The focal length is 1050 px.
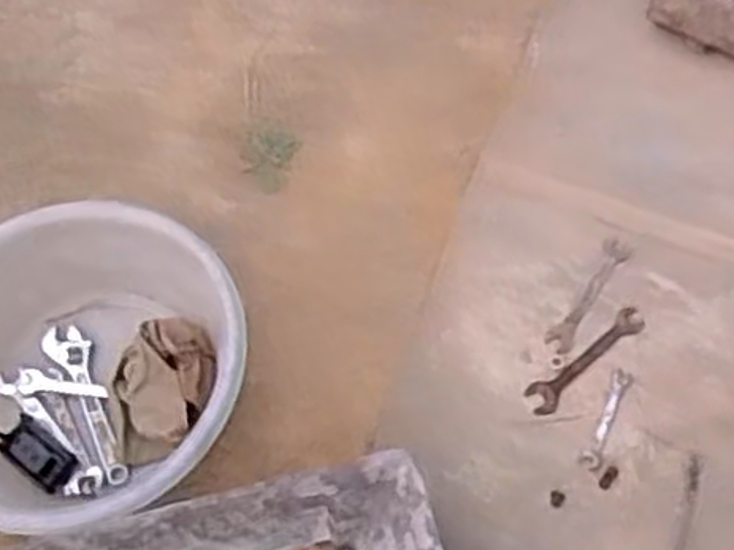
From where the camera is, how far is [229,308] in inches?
41.54

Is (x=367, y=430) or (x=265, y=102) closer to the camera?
(x=367, y=430)

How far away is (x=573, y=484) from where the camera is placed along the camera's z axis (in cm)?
106.0

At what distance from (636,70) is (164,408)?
0.692 metres

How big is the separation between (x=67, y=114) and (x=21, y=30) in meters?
0.165

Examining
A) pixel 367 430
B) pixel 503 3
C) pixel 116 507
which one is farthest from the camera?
pixel 503 3

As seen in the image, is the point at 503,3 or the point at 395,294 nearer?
the point at 395,294

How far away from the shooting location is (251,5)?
1387 mm

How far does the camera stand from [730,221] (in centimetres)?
115.2

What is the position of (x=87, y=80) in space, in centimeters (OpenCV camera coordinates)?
(-34.4, -24.0, 129.9)

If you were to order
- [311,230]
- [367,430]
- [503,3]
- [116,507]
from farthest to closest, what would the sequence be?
[503,3] > [311,230] > [367,430] > [116,507]

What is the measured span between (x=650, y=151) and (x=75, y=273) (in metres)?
0.661

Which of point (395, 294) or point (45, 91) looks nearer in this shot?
point (395, 294)

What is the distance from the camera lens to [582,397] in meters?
1.101

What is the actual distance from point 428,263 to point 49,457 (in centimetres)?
44.9

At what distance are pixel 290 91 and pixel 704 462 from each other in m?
0.648

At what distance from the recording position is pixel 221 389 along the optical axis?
3.355 ft

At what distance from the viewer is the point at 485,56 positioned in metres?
1.314

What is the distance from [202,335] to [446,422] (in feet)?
0.892

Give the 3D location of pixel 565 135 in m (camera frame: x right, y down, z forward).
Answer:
(0.234, -0.164, 1.232)

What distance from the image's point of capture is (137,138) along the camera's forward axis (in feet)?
4.030

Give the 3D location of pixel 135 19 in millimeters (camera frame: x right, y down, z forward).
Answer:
(-300, -331, 1365)

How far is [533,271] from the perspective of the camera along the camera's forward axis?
3.788 ft
